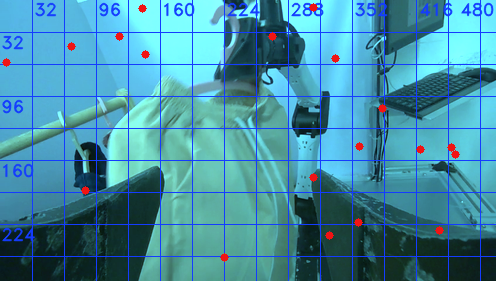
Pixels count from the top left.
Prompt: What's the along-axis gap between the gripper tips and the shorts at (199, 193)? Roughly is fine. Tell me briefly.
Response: Estimated 2 in.

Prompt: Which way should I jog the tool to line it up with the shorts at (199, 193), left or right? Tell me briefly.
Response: My answer: left.

